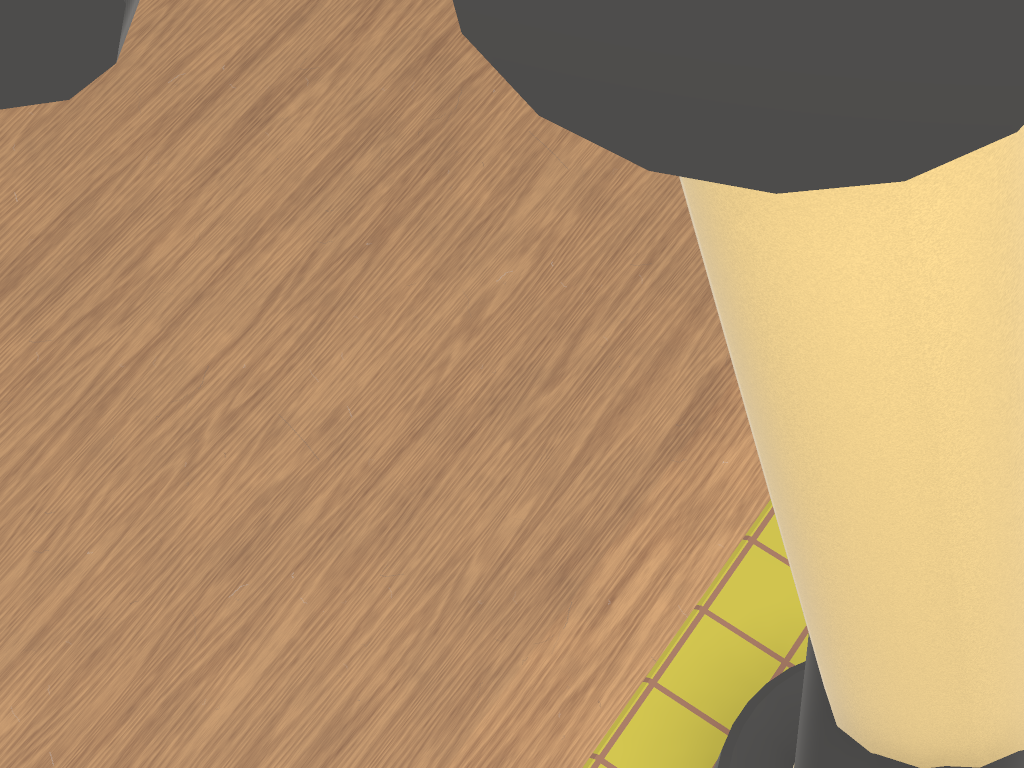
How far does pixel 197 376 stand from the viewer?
1.629m

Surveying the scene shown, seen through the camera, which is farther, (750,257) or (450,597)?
(450,597)

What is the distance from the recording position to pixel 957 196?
347 mm

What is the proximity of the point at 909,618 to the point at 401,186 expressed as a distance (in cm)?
129.6

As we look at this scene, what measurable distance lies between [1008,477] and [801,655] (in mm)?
351

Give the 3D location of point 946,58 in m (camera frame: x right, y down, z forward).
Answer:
(0.065, -0.049, 0.282)

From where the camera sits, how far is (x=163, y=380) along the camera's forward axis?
1626mm

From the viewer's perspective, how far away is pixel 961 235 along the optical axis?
35.7cm

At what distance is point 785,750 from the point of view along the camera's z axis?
0.718 metres

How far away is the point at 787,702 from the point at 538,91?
1.532 feet

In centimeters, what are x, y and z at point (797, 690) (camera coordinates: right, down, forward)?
(11.1, 11.9, 73.1)

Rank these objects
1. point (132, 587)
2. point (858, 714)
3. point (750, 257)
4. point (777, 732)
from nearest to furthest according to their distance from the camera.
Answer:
1. point (750, 257)
2. point (858, 714)
3. point (777, 732)
4. point (132, 587)

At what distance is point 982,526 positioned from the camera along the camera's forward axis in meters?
0.450

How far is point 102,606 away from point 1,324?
289 millimetres

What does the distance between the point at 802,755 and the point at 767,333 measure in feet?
0.850

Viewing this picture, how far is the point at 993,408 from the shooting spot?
0.410 metres

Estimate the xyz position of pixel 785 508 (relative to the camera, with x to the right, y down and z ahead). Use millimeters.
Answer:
(68, 31, 471)

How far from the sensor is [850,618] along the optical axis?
497 millimetres

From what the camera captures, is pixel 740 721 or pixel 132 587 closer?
pixel 740 721

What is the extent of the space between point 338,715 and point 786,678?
0.800 m

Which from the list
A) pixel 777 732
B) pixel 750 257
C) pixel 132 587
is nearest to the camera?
pixel 750 257

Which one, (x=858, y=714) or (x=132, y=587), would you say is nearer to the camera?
(x=858, y=714)

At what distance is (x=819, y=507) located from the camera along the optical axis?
1.473 ft
